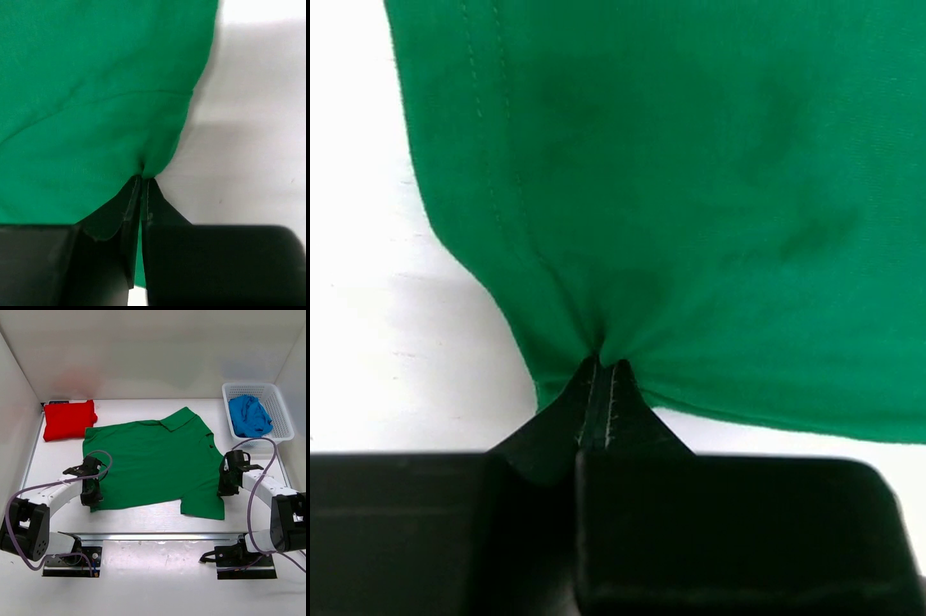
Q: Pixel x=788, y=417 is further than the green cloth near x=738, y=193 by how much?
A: 48 millimeters
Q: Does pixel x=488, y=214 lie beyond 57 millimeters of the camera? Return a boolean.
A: True
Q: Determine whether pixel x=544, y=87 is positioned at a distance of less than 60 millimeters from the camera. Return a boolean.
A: False
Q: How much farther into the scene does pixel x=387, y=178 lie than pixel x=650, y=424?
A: 26 millimeters
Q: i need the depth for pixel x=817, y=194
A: 111 millimeters
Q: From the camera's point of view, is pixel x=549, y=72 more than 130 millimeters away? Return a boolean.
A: False
